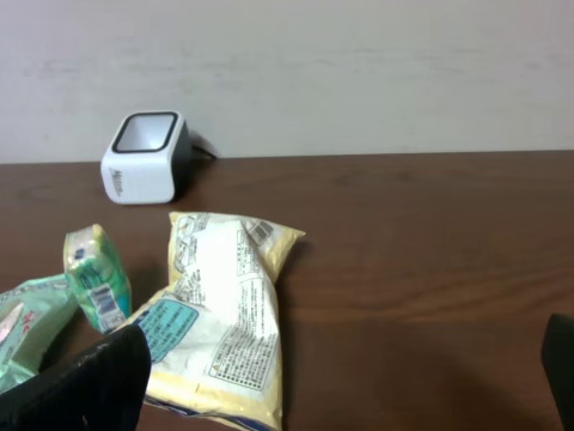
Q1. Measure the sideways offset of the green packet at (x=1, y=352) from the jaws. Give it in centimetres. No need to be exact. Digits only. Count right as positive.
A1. -23

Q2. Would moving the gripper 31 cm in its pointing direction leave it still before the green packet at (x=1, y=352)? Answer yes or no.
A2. No

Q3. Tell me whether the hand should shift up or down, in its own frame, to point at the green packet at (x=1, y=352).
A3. down

